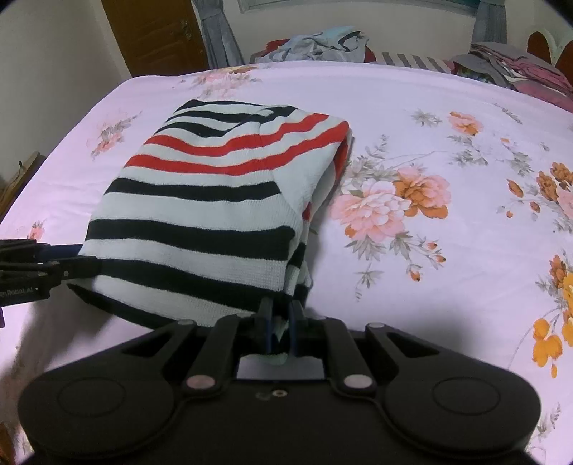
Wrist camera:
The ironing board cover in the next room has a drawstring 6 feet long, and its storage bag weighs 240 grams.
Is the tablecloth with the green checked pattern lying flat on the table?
It's floral, not green checked.
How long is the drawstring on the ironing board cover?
The drawstring is 6 feet long.
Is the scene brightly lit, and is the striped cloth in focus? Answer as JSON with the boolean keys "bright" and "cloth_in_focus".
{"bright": true, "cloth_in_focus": true}
What's the distance from my viewpoint to the brown door at pixel (154, 32)? A rough figure will do.
~1418 mm
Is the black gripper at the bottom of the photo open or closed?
It is nearly closed, with its fingertips close together at the edge of the fabric.
